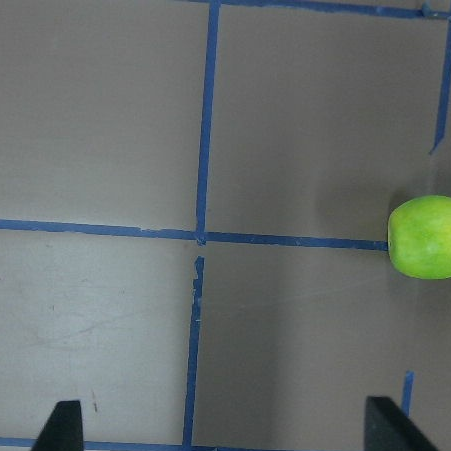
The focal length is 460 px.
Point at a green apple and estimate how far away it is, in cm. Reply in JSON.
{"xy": [432, 237], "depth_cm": 43.6}
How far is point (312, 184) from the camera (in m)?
0.486
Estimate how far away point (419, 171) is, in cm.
48.8
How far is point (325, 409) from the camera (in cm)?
51.5
